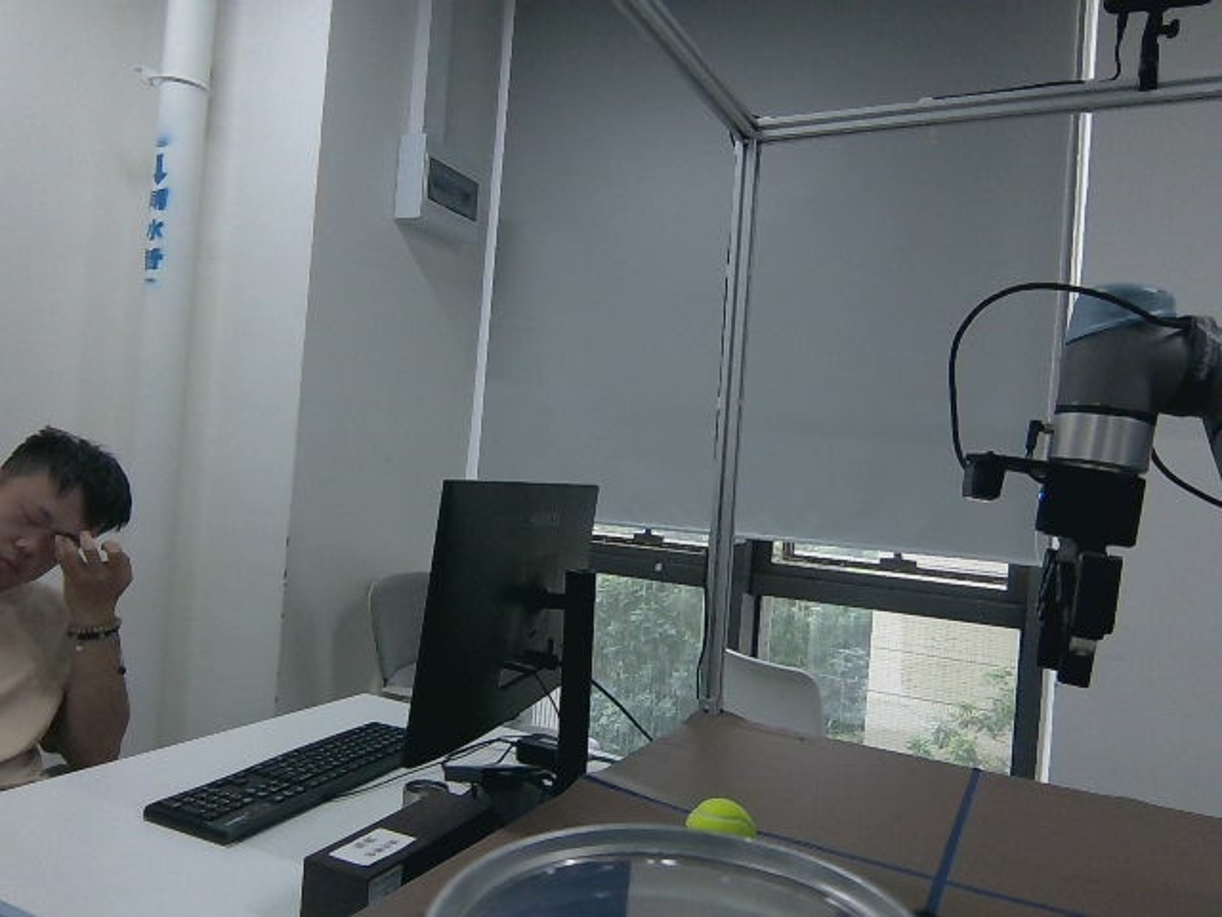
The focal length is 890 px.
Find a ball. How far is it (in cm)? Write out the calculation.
Position in the image: (718, 816)
Endpoints: (691, 811), (753, 820)
Size in the image = √((753 − 691)² + (820 − 811)²) = 63 px
True size ≈ 5.9 cm
Depth = focal length × true size ÷ size in the image = 890 × 5.9 ÷ 63 = 83.3 cm
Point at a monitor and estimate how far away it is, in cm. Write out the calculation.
Position in the image: (506, 631)
Endpoints: (498, 725), (533, 483)
Size in the image = √((533 − 498)² + (725 − 483)²) = 245 px
True size ≈ 31.1 cm
Depth = focal length × true size ÷ size in the image = 890 × 31.1 ÷ 245 = 113.0 cm
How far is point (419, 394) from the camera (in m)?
2.669
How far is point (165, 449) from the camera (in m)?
2.316
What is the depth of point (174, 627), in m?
2.356
